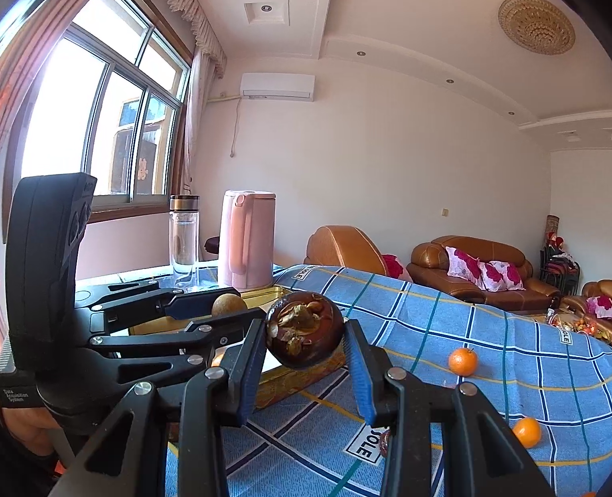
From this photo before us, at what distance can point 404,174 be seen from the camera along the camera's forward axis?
8.473 feet

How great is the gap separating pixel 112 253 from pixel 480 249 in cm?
357.6

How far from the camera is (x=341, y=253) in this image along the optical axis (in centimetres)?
143.2

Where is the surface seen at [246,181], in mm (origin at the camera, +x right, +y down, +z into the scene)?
(-638, -725, 2541)

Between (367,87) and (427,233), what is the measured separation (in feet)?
6.164

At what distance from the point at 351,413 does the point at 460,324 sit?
275mm

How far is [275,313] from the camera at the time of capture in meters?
0.116

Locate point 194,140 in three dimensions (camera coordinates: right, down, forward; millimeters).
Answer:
(-1083, -1072, 2072)

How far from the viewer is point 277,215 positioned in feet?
8.605

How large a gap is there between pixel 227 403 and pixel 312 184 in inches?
103.12

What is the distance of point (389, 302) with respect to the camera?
463 millimetres

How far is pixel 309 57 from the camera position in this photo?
7.390ft

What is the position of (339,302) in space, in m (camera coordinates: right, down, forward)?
(0.068, 0.108, 0.489)

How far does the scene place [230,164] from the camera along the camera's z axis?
2.496 m

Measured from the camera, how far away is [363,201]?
8.607 feet

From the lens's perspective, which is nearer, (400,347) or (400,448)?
(400,448)

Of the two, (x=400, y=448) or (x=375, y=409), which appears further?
(x=375, y=409)

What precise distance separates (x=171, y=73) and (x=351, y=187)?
2.297 m

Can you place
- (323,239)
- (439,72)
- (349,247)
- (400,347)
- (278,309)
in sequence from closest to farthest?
(278,309)
(400,347)
(349,247)
(323,239)
(439,72)

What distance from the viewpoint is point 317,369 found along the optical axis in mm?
268

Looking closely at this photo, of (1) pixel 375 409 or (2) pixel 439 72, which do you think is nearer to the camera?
(1) pixel 375 409

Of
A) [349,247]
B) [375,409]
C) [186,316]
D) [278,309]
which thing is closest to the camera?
[375,409]

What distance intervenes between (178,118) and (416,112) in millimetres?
2656
